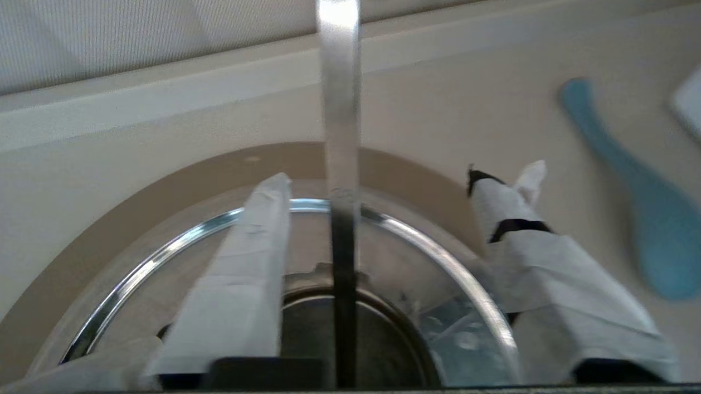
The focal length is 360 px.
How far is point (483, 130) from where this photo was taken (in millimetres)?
240

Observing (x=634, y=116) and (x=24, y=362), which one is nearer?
(x=24, y=362)

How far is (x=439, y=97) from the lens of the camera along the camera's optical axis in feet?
0.830

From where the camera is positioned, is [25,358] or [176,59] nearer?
[25,358]

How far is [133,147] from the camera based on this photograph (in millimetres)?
239

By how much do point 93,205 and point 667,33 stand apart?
1.386ft

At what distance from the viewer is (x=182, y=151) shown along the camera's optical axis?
0.780ft

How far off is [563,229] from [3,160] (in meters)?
0.354

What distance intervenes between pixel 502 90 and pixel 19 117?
318 millimetres

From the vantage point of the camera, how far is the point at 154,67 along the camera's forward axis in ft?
0.785

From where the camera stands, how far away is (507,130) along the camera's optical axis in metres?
0.240

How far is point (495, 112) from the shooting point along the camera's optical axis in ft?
0.809

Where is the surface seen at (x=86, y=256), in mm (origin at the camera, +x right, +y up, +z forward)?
(-151, -34, 204)

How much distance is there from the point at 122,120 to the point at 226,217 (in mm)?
109

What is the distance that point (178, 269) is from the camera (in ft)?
0.655

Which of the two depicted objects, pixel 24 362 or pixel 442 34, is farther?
pixel 442 34

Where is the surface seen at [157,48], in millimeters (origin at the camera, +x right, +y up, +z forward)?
(-126, 97, 235)
